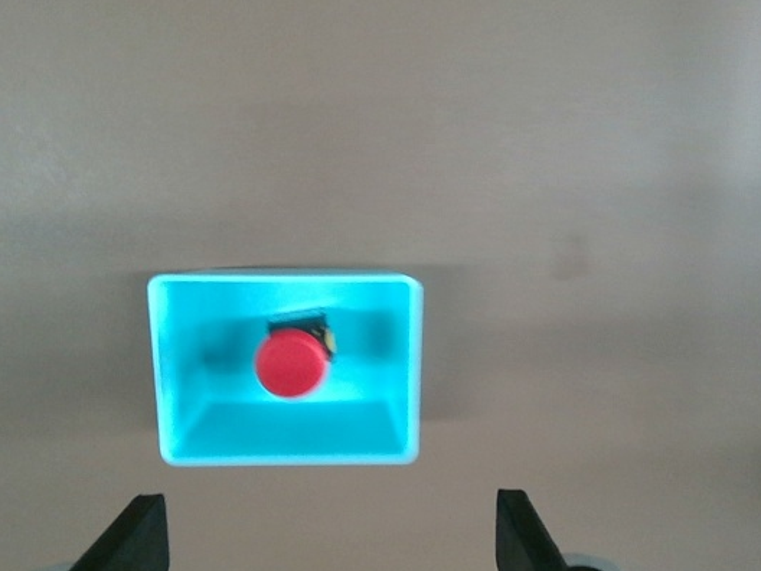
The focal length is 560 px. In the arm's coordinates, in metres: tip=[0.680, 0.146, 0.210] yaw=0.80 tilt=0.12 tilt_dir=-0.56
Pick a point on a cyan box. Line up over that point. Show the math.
Cyan box: pixel (219, 418)
Where the gripper would land: (347, 324)
Gap right in the picture ≈ -0.084 m
Gap up in the picture ≈ -0.055 m
Picture right, in the arm's axes = (cos(yaw), sin(yaw)) = (cos(0.80), sin(0.80)) = (0.697, 0.717)
Picture up, in the arm's axes = (-sin(yaw), cos(yaw)) = (-0.717, 0.697)
Move = gap right * picture right + gap up * picture up = -0.084 * (0.697, 0.717) + (-0.055) * (-0.717, 0.697) = (-0.019, -0.099) m
Goal = tip + move = (0.680, 0.146) + (-0.019, -0.099) = (0.661, 0.047) m
Distance to move = sqrt((-0.019)^2 + (-0.099)^2) = 0.101 m
Lined up before moving (within 0.02 m)? 0.101 >= 0.02, so no
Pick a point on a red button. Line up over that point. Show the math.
Red button: pixel (290, 364)
Where the gripper would land: (347, 324)
Gap right in the picture ≈ -0.028 m
Gap up in the picture ≈ 0.000 m
Picture right, in the arm's axes = (cos(yaw), sin(yaw)) = (cos(0.80), sin(0.80)) = (0.697, 0.717)
Picture up, in the arm's axes = (-sin(yaw), cos(yaw)) = (-0.717, 0.697)
Move = gap right * picture right + gap up * picture up = -0.028 * (0.697, 0.717) + 0.000 * (-0.717, 0.697) = (-0.020, -0.020) m
Goal = tip + move = (0.680, 0.146) + (-0.020, -0.020) = (0.660, 0.126) m
Distance to move = sqrt((-0.020)^2 + (-0.020)^2) = 0.028 m
Lined up before moving (within 0.02 m)? 0.028 >= 0.02, so no
